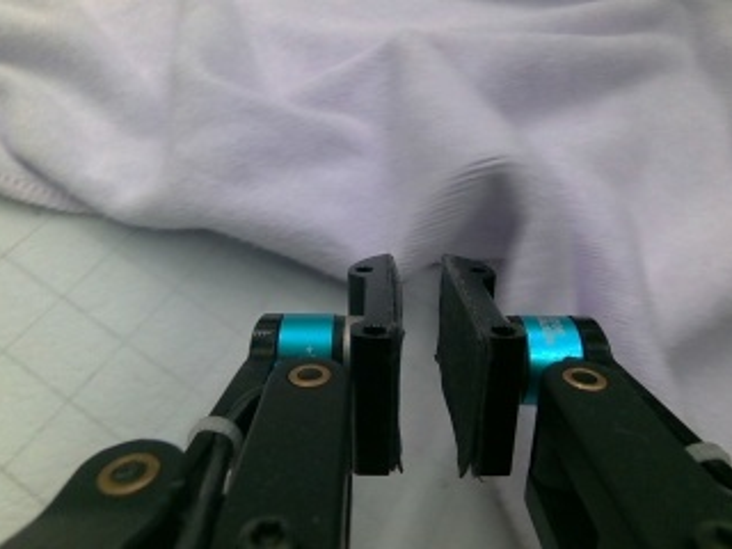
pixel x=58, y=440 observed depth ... 12.1 centimeters.
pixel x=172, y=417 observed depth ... 12.7 centimeters.
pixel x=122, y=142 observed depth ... 17.0 centimeters.
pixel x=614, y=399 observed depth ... 6.5 centimeters.
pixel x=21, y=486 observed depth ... 11.5 centimeters.
